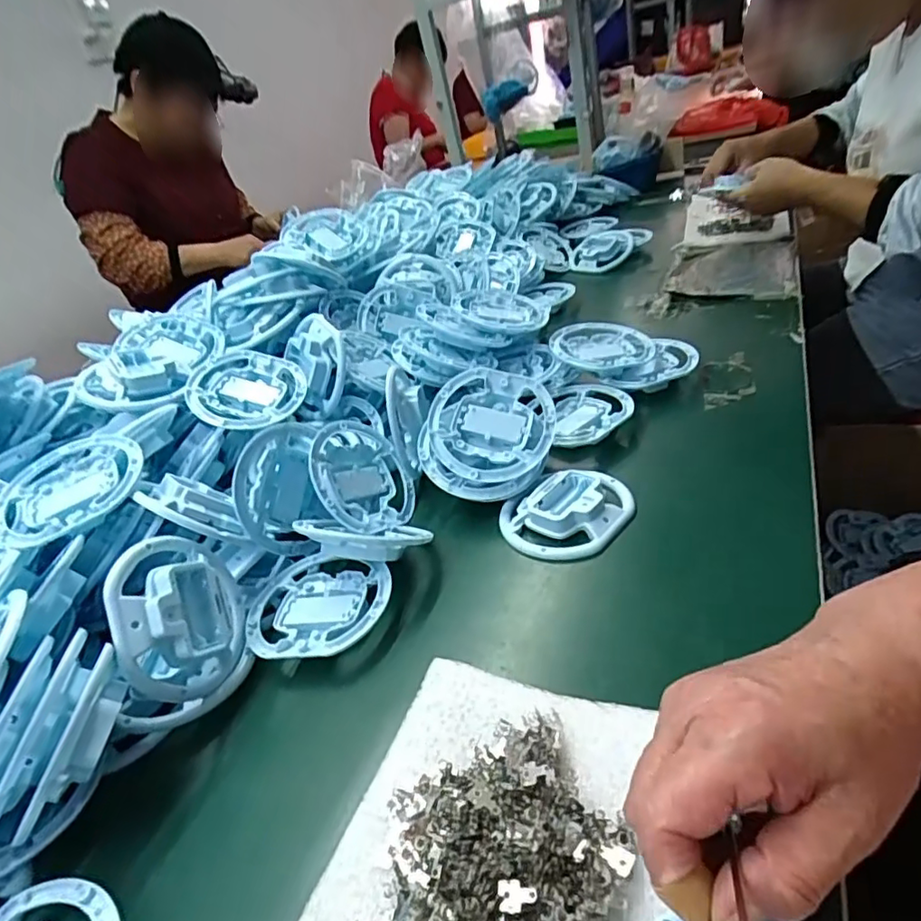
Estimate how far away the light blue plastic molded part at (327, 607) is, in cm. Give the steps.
Edges: (251, 606), (387, 606)
Physical size ~ 9.9 cm
Size in pixels = 387 - 251 = 136 px
Focal length ~ 590 px
Depth = focal length * physical size / size in pixels = 590 * 9.9 / 136 = 42.9 cm
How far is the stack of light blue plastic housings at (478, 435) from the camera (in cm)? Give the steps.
Edges: (419, 435), (555, 435)
Physical size ~ 11.5 cm
Size in pixels = 555 - 419 = 136 px
Depth = focal length * physical size / size in pixels = 590 * 11.5 / 136 = 49.9 cm
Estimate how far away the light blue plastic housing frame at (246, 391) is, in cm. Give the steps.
Edges: (185, 388), (307, 388)
Physical size ~ 11.5 cm
Size in pixels = 307 - 185 = 122 px
Depth = focal length * physical size / size in pixels = 590 * 11.5 / 122 = 55.6 cm
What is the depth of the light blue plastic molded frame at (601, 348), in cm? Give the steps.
Edges: (548, 345), (655, 349)
Physical size ~ 11.3 cm
Size in pixels = sqrt((655 - 548)**2 + (349 - 345)**2) = 107 px
Depth = focal length * physical size / size in pixels = 590 * 11.3 / 107 = 62.3 cm
